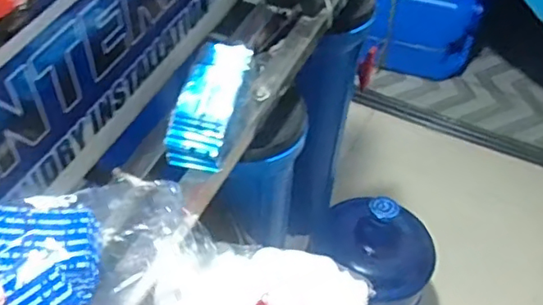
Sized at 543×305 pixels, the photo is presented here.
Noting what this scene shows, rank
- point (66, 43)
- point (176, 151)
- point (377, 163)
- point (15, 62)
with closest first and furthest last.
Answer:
point (15, 62), point (66, 43), point (176, 151), point (377, 163)

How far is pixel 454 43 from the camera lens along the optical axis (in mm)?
1976

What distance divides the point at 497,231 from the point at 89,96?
1.527 metres

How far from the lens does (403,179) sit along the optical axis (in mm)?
1923

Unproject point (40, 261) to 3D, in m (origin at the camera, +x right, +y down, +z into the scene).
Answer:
(-0.144, 0.068, 0.344)

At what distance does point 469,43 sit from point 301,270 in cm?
157.4

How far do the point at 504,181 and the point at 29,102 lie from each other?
162.5cm

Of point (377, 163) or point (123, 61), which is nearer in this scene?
point (123, 61)

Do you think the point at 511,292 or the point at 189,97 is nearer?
the point at 189,97

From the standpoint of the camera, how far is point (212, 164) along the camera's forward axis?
1.673ft

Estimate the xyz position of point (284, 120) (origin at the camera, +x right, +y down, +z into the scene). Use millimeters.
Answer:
(11, -34, 638)

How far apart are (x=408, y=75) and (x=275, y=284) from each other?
165.7 cm

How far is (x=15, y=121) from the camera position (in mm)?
420

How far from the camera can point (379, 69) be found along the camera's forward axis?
2131 millimetres

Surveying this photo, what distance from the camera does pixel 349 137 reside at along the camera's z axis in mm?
1979

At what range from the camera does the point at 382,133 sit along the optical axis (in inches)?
76.74

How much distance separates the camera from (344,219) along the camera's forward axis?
1.195m

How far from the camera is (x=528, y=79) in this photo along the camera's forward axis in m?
2.077

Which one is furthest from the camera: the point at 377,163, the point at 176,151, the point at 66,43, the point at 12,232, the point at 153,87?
the point at 377,163

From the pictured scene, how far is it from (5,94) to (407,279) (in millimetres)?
997

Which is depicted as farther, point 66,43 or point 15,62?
point 66,43

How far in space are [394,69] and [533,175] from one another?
595 millimetres

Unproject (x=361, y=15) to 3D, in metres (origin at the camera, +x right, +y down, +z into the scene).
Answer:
(0.112, -0.178, 0.774)
